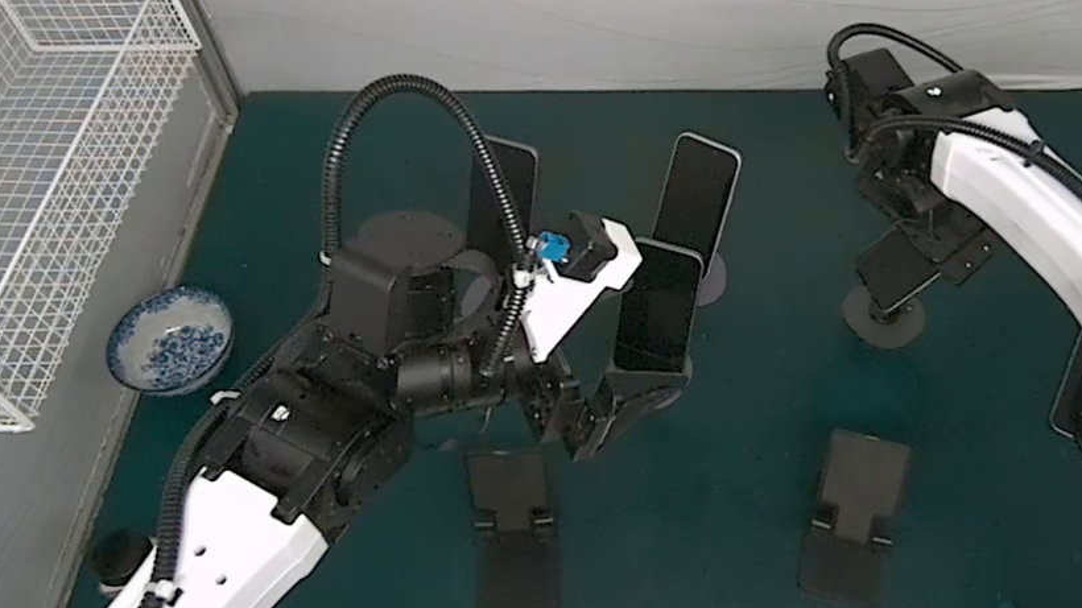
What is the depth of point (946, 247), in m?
0.834
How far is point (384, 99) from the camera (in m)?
0.505
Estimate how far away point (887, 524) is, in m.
0.824
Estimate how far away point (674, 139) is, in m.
0.970
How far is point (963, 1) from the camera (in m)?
1.208
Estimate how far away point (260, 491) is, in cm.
47.7
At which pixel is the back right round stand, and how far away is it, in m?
(895, 327), 1.031 m
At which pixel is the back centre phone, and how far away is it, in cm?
(702, 178), 97.2 cm
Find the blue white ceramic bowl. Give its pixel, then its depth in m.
(190, 331), 0.998 m
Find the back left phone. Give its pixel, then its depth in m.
(499, 195), 0.552 m
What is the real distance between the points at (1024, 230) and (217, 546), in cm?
49.4
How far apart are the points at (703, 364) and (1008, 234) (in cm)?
43.9
